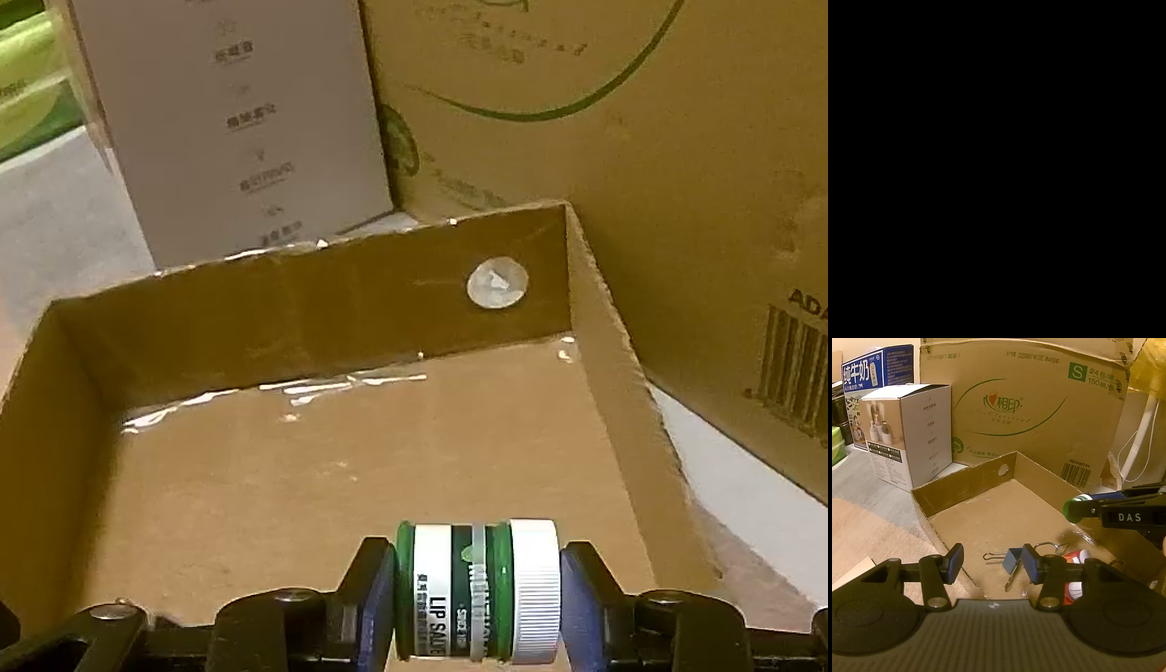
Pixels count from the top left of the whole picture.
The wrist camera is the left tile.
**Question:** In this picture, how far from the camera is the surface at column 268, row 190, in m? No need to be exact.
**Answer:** Approximately 0.40 meters.

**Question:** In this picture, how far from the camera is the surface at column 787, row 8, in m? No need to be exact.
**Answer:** Approximately 0.18 meters.

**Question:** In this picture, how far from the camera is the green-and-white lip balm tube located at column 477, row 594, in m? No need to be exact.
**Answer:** Approximately 0.12 meters.

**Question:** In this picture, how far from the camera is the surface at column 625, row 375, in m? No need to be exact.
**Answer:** Approximately 0.25 meters.

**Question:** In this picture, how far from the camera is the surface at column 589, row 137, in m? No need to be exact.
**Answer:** Approximately 0.28 meters.

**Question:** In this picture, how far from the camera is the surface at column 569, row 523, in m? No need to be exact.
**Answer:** Approximately 0.27 meters.

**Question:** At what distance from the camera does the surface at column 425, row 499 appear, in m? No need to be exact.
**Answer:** Somewhere near 0.29 meters.

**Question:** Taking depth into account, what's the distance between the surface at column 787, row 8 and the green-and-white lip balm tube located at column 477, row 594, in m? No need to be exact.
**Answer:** I'd say 0.16 meters.

